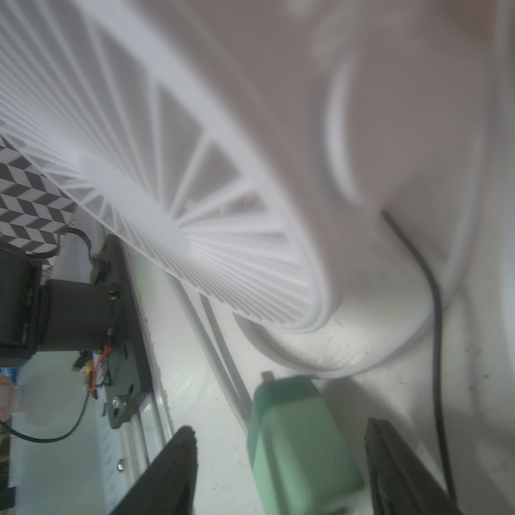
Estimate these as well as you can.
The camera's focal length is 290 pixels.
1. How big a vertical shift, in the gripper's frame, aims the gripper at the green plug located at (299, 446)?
0.8 cm down in the wrist view.
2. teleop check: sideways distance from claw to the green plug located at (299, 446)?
Maybe 1.3 cm to the right.
